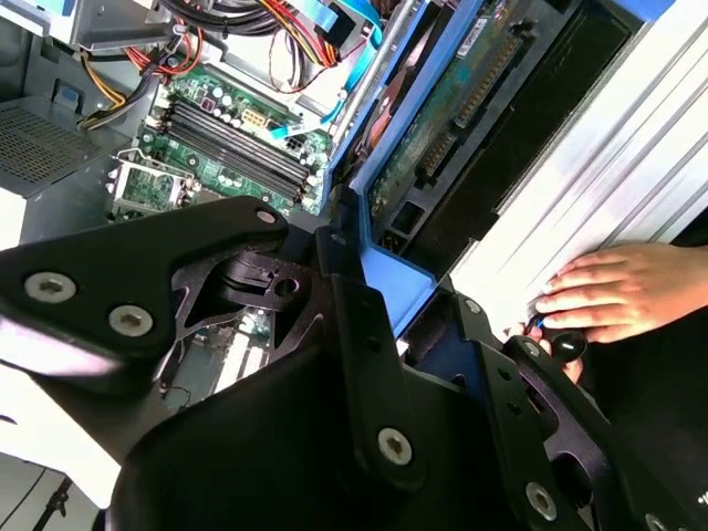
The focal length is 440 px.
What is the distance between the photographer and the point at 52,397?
6.2 cm

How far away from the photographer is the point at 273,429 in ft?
0.221

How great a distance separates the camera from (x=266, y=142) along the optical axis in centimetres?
39.2

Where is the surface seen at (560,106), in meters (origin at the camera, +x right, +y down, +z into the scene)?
(0.054, -0.041, 0.114)

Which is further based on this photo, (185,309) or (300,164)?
(300,164)

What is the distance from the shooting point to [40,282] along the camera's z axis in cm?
6.5

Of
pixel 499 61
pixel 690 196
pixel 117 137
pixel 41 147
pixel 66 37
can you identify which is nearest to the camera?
pixel 499 61

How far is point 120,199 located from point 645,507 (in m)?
0.433

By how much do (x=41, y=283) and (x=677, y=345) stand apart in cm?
67.5

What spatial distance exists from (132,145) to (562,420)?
1.383ft

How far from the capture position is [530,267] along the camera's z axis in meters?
0.475

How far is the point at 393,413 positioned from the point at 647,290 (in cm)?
45.9

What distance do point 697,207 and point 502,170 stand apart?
43.7 cm

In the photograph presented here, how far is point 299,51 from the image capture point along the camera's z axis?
1.127ft

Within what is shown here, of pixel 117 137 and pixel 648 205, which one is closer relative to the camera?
pixel 117 137

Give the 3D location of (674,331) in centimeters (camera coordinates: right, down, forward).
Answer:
(41.0, 8.7, 55.1)

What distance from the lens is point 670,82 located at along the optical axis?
381 millimetres

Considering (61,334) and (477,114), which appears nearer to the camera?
(61,334)

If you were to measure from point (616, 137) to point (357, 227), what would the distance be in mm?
379

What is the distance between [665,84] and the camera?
0.382 metres

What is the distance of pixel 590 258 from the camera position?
1.479 feet

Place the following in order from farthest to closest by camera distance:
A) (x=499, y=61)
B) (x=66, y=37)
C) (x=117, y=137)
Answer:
1. (x=117, y=137)
2. (x=66, y=37)
3. (x=499, y=61)

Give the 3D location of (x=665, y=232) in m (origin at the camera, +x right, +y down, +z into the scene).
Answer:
(0.326, -0.032, 0.451)
